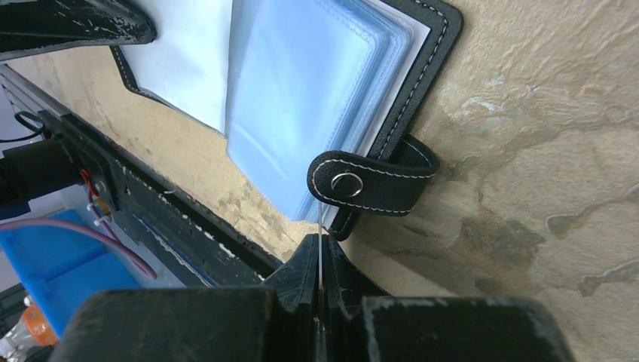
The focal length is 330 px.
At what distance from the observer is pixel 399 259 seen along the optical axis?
144 millimetres

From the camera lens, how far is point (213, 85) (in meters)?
0.157

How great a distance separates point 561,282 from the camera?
10.3 centimetres

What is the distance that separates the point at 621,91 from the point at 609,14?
1.8cm

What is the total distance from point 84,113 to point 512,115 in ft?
1.358

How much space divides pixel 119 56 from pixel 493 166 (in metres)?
0.184

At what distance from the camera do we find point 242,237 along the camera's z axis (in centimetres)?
24.1

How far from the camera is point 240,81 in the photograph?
0.455 feet

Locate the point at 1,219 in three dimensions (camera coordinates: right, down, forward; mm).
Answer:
(-356, 37, 355)

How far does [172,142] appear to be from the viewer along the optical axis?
0.797 feet

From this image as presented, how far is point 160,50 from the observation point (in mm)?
156

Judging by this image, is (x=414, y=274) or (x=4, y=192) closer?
(x=414, y=274)

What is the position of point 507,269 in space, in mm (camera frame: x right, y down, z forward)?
(64, 29, 113)

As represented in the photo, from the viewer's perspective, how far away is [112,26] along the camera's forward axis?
138 mm

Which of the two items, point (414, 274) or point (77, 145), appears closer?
point (414, 274)

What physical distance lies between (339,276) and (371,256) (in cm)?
6.8

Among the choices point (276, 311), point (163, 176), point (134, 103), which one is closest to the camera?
point (276, 311)
